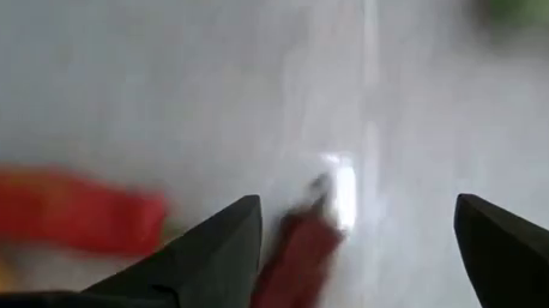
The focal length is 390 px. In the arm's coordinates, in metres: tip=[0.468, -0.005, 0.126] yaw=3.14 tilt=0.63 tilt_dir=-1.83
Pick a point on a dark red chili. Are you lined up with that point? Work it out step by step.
Dark red chili: pixel (293, 277)
Where the gripper would land if lowered straight down: (312, 228)
Gap right in the picture ≈ -0.009 m
Gap up in the picture ≈ -0.023 m
Picture right, in the arm's axes = (cos(yaw), sin(yaw)) = (cos(3.14), sin(3.14)) = (-1.000, 0.002)
Picture up, in the arm's axes = (-sin(yaw), cos(yaw)) = (-0.002, -1.000)
Move = gap right · picture right + gap up · picture up = -0.009 · (-1.000, 0.002) + (-0.023) · (-0.002, -1.000) = (0.009, 0.023) m
Target = tip + move = (0.468, -0.005) + (0.009, 0.023) = (0.477, 0.018) m
Length of the move = √(0.009² + 0.023²) = 0.025 m
Lined up (within 0.02 m)? 0.025 ≥ 0.02, so no
